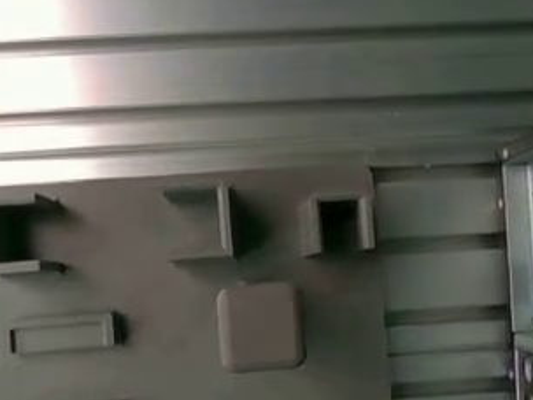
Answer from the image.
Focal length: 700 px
the grey holder block at pixel (337, 223), width
In cm, please. Number only. 3.6
